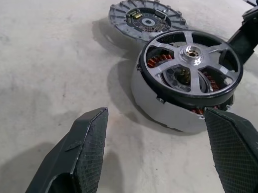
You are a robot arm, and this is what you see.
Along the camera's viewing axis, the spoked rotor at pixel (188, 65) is 13.9 cm out.
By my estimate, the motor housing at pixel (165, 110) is 13.0 cm from the camera.
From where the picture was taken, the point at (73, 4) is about 21.7 cm away.
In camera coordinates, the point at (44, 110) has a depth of 12.6 cm.
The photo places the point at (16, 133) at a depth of 11.2 cm.
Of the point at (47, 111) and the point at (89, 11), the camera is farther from the point at (89, 11).
